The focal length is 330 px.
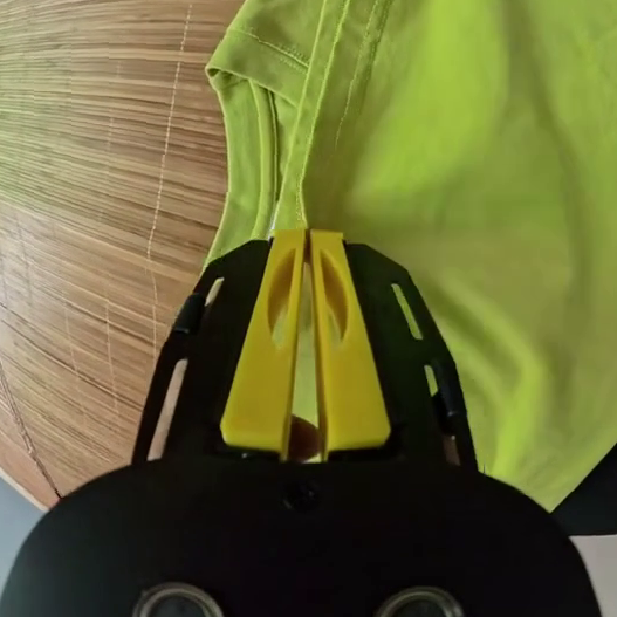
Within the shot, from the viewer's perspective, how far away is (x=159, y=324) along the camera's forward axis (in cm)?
33.8

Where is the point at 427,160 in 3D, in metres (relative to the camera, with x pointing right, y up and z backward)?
(0.084, 0.099, -0.205)

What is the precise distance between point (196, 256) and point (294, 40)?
19.9 centimetres

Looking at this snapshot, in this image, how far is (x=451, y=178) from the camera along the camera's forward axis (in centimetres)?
21.3

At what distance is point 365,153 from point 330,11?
0.108m

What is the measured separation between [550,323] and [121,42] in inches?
18.60

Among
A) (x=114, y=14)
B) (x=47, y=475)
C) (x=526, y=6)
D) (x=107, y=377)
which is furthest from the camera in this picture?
(x=47, y=475)

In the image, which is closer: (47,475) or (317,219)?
(317,219)

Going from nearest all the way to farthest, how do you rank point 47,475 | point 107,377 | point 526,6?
point 526,6
point 107,377
point 47,475

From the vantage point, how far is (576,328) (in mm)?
247

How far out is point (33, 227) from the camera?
0.321 metres

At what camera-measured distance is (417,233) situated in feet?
0.784

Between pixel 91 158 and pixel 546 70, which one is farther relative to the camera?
pixel 91 158

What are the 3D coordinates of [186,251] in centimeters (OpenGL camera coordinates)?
(-11.1, 5.0, -28.6)

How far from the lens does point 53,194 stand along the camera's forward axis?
290mm

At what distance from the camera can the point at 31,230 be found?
12.73 inches

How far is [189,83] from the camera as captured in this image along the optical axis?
214 millimetres

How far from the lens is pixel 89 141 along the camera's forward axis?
252mm

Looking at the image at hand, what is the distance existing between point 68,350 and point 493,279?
0.541m

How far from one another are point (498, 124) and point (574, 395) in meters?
0.265

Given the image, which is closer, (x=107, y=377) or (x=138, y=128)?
(x=138, y=128)

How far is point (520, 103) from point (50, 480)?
1222mm

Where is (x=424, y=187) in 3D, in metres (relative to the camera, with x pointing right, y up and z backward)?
(0.083, 0.082, -0.214)
